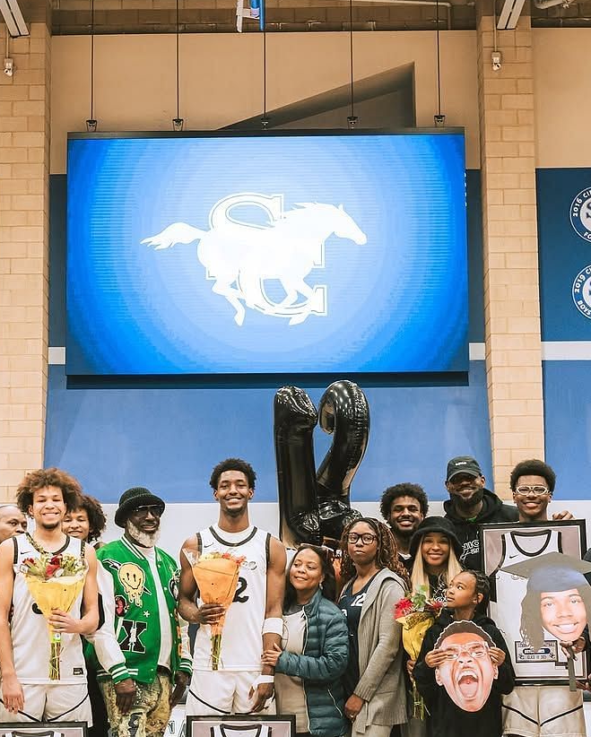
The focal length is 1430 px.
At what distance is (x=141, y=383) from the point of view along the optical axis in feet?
40.6

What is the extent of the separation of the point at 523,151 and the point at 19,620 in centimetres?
787

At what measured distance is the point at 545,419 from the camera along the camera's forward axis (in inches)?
480

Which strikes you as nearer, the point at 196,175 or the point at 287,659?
the point at 287,659

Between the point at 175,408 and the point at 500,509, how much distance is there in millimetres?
5102

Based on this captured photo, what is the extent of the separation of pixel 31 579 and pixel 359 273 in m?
6.92

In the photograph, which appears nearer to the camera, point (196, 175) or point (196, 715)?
point (196, 715)

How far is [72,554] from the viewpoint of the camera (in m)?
6.00

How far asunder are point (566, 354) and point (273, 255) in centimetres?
266

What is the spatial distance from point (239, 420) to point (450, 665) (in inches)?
253

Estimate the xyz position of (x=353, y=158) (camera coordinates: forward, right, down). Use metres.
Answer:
(12.60, 0.51, -1.85)

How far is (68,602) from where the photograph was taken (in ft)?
19.4

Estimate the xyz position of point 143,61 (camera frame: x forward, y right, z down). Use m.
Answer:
(13.02, -1.37, -2.79)

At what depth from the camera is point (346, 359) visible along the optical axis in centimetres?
1229

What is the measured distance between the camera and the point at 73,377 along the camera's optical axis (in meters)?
12.4

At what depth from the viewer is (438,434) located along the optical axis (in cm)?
1225

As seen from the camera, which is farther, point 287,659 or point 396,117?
point 396,117

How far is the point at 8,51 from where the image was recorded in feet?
41.6

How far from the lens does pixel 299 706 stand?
20.9 feet

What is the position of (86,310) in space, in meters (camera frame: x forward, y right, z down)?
(12.38, -1.80, -0.50)

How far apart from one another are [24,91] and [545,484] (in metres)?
7.53
